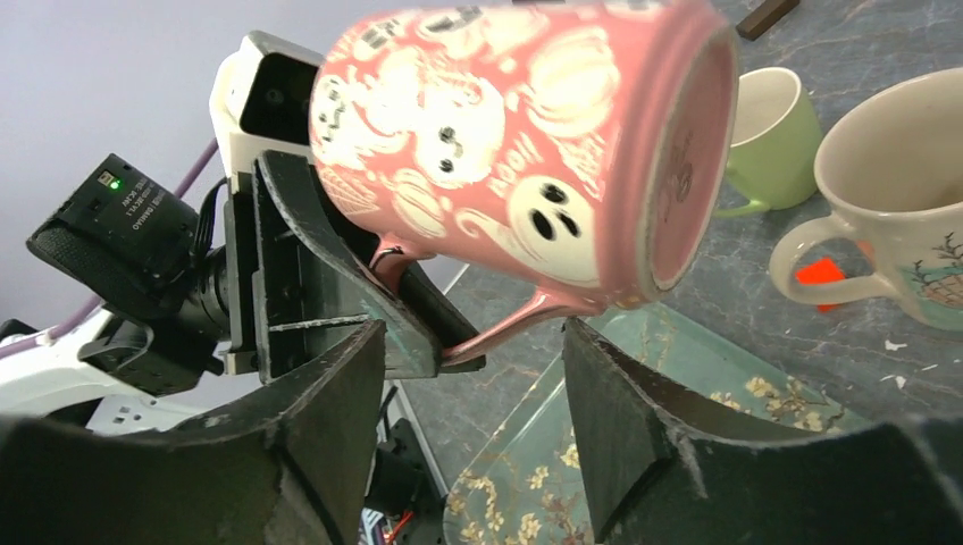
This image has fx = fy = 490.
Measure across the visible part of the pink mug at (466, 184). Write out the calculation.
Real size ≈ 12.4 cm
Edges: (326, 191), (721, 174)
Size in pixels = √((721 − 326)² + (191 − 174)²) = 395 px
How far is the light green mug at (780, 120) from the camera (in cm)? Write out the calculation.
Real size ≈ 11.4 cm
Edges: (763, 211), (790, 71)
Size in pixels = √((790 − 763)² + (211 − 71)²) = 143 px
Distance from the camera = focal length × real size / size in pixels = 490 × 11.4 / 143 = 39.1 cm
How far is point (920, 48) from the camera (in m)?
0.421
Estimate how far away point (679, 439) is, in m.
0.064
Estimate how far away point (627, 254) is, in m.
0.116
